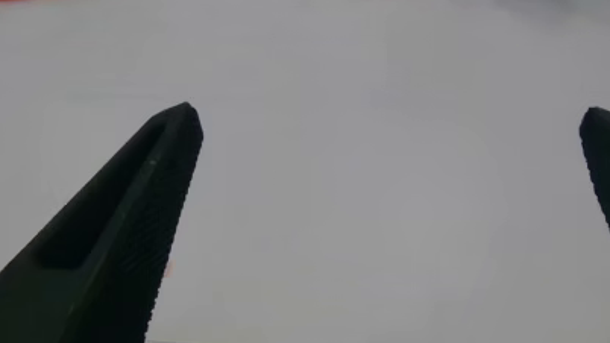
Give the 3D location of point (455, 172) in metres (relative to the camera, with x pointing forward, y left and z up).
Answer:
(0.295, -0.093, 0.000)

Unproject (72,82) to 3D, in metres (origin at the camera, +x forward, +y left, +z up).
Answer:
(0.358, 0.161, 0.063)

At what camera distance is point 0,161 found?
1.002 ft

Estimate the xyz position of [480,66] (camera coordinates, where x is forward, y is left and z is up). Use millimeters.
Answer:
(371, -138, 83)

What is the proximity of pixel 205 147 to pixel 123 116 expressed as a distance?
6.5 cm

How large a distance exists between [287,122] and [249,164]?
0.145 feet

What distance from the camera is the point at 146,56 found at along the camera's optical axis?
38.0 centimetres

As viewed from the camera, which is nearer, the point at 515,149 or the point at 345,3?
the point at 515,149

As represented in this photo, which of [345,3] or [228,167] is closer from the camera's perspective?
[228,167]

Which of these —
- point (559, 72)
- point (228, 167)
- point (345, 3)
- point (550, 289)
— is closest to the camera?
point (550, 289)

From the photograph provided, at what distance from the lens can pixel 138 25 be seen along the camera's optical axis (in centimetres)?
41.1

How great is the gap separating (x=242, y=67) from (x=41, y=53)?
150mm

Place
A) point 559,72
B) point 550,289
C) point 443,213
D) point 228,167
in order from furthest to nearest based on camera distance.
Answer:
1. point 559,72
2. point 228,167
3. point 443,213
4. point 550,289

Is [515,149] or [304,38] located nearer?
[515,149]

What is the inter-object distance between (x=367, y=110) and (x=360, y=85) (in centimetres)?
2.8

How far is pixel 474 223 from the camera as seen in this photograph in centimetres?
26.8

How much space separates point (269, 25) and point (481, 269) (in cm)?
26.7

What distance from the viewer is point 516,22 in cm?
41.6

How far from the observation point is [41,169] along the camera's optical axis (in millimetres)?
301

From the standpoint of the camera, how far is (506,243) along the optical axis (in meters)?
0.259

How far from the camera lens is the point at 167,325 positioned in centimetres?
23.3

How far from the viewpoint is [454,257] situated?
0.254 meters

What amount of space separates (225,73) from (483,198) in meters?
0.202
